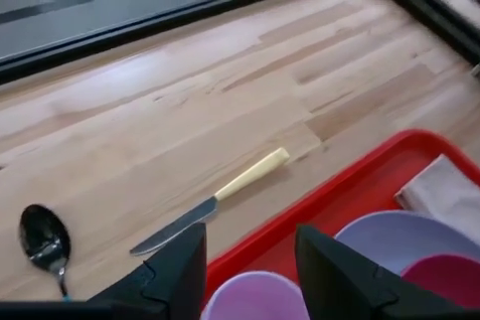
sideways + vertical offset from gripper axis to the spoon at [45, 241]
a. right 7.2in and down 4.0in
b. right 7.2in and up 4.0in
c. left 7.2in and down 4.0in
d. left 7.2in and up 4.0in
c
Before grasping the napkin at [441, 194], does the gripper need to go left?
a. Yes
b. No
b
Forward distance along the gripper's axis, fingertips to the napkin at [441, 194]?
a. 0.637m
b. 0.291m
b
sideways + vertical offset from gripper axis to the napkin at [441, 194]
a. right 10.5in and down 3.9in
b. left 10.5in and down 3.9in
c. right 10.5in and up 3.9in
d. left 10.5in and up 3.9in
a
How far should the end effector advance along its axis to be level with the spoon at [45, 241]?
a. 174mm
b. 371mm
a
